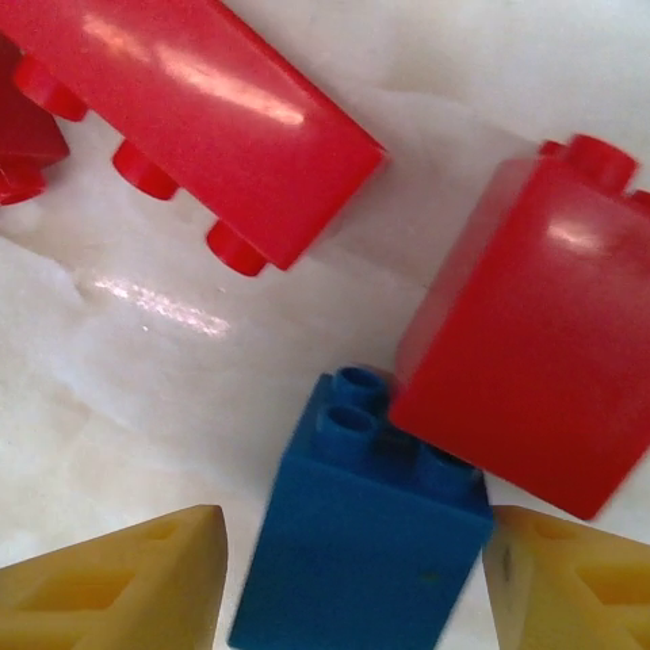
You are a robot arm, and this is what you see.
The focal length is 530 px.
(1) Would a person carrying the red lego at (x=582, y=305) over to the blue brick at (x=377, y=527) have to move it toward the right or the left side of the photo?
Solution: Left
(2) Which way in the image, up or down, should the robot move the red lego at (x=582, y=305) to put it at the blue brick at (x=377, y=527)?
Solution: Down
